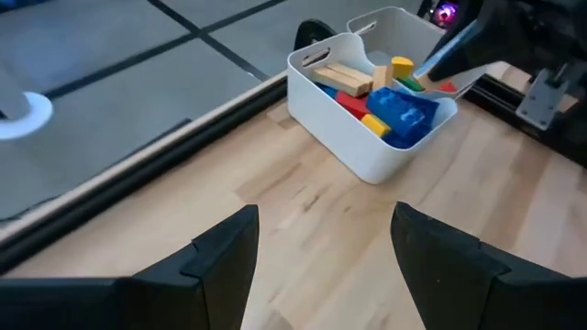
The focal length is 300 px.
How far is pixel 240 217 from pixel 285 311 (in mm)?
222

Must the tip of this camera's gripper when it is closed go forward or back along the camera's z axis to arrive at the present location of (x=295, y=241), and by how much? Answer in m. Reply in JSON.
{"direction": "forward", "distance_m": 0.212}

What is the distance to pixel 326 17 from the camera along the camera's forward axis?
2.318 metres

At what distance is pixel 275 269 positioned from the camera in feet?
0.986

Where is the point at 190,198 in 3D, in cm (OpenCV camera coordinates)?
(-11.9, 3.4, 33.2)

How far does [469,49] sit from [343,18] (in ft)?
7.728

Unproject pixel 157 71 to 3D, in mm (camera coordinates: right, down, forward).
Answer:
(-798, -558, 1695)

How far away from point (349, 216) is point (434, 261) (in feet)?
0.899

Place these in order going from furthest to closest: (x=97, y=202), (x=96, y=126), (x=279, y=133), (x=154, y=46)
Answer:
(x=154, y=46), (x=96, y=126), (x=279, y=133), (x=97, y=202)

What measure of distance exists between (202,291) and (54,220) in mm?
311

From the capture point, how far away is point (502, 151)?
0.454 m

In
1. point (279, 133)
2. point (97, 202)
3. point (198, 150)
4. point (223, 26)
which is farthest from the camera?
point (223, 26)

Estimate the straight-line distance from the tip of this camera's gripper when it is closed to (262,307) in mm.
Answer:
207

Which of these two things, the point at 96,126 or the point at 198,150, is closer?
the point at 198,150

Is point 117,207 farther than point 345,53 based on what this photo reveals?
No

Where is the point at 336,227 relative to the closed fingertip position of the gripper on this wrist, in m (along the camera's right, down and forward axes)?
(0.035, 0.049, 0.229)

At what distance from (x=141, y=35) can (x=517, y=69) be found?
2.025 meters

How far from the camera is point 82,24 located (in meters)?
1.855

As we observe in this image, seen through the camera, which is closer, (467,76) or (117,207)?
(117,207)

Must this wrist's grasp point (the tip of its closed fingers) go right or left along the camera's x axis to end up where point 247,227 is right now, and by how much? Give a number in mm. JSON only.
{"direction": "left", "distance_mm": 25}

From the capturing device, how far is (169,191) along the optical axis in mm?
334

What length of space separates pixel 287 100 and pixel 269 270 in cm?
25.4

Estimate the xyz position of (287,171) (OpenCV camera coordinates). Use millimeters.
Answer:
(-11, 5, 373)

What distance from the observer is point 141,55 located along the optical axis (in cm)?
175.9

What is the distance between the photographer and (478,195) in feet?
1.297

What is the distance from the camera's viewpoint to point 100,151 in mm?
1335

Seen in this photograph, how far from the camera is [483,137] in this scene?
466 millimetres
